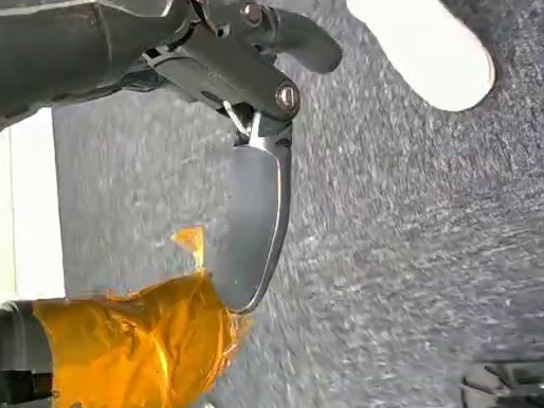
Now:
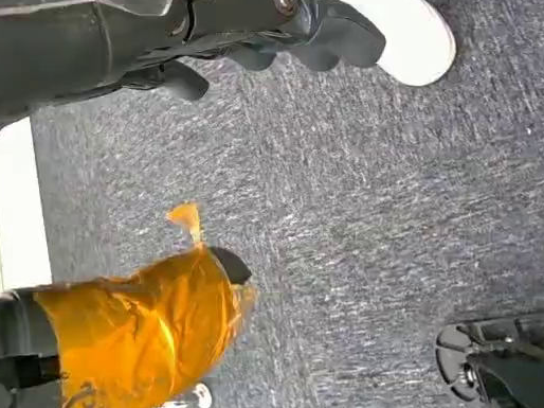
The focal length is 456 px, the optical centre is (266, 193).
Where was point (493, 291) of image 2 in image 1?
[526, 331]
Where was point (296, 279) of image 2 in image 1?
[315, 303]
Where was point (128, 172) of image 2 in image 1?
[147, 182]
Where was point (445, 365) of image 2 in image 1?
[470, 406]
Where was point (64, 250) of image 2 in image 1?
[78, 258]
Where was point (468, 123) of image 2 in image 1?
[504, 152]
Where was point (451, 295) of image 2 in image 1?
[480, 332]
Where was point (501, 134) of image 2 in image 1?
[540, 165]
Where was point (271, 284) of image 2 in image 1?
[288, 307]
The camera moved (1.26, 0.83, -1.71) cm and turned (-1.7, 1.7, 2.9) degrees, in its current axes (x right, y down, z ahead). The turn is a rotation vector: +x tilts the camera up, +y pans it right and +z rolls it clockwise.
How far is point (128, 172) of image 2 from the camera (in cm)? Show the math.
In image 1: (147, 182)
Lens distortion: small
With the camera's turn undone = (147, 182) rotated by (1.7, -1.7, -2.9) degrees = (132, 175)
Parallax in x = 132 − 128 = 4 px, too small to triangulate
Depth ≈ 92.7 cm
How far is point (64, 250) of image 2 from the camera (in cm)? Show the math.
In image 1: (78, 258)
Lens distortion: small
With the camera's turn undone = (78, 258) rotated by (1.7, -1.7, -2.9) degrees = (66, 255)
Parallax in y = 255 − 250 = 5 px, too small to triangulate
Depth ≈ 108.0 cm
